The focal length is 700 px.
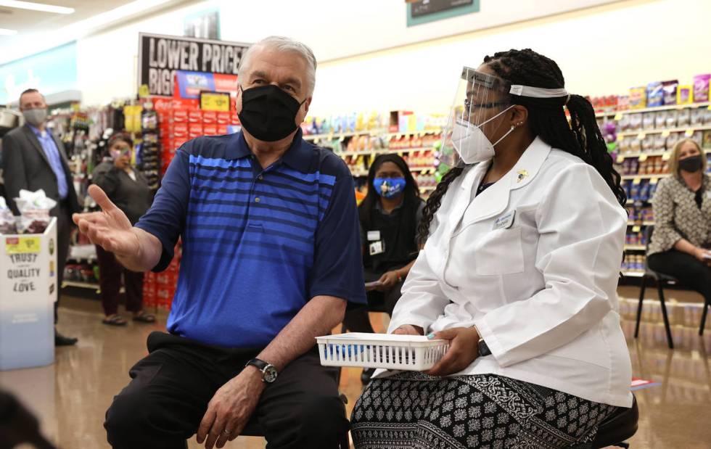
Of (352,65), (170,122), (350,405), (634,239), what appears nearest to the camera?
(350,405)

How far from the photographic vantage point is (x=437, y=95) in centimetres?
1153

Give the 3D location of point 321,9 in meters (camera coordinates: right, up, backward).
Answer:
(-0.61, 3.82, -12.51)

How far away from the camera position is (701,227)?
191 inches

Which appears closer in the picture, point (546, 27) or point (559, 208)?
point (559, 208)

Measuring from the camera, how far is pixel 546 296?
1648 millimetres

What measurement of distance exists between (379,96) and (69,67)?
9.82 m

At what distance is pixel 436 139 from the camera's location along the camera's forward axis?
9.47m

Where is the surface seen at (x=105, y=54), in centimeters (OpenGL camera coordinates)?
(-595, 404, -1677)

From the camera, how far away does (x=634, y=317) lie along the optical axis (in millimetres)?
6461

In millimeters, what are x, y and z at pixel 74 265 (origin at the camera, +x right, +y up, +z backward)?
(-3379, -488, -8461)

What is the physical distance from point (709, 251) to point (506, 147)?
11.0ft

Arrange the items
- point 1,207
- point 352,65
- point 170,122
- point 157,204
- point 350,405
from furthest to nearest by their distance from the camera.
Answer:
point 352,65 > point 170,122 > point 1,207 > point 350,405 > point 157,204

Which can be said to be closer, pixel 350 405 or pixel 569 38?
pixel 350 405

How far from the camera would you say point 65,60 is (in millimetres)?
18234

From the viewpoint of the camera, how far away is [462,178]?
215 centimetres

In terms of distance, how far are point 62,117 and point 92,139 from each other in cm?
108

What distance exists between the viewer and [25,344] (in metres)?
4.65

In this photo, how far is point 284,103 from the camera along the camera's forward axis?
1.96 m

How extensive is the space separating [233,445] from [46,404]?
1327mm

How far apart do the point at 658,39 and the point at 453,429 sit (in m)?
8.96

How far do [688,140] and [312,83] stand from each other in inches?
163

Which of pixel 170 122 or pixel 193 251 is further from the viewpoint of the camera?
pixel 170 122
